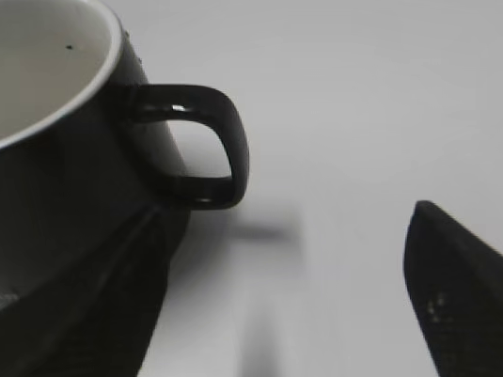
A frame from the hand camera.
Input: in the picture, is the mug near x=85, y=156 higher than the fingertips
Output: yes
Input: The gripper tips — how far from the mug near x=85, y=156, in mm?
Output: roughly 60 millimetres
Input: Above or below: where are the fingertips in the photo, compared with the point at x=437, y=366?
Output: above
